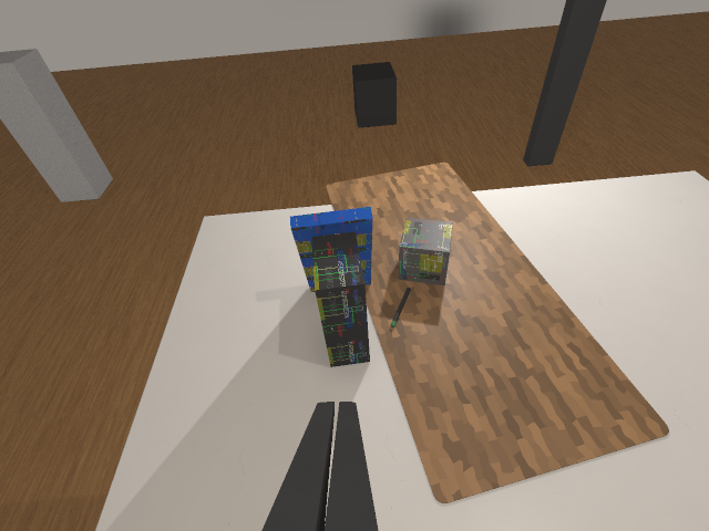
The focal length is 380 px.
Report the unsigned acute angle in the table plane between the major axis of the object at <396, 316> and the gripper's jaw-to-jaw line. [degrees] 67
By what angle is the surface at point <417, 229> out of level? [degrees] 0
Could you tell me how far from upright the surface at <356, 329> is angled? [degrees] 0
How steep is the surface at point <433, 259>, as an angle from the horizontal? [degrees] 90
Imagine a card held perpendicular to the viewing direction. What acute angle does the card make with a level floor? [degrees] 45
